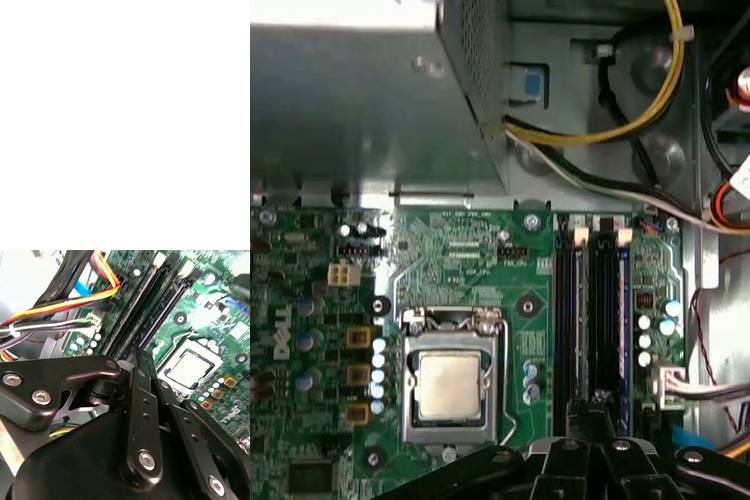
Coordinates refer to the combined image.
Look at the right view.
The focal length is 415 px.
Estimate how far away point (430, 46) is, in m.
0.077
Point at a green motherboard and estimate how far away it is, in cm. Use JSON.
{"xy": [469, 260], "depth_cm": 21.0}
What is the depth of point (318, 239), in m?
0.206
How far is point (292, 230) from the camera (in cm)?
20.6
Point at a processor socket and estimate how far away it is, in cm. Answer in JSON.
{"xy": [450, 383], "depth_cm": 20.0}
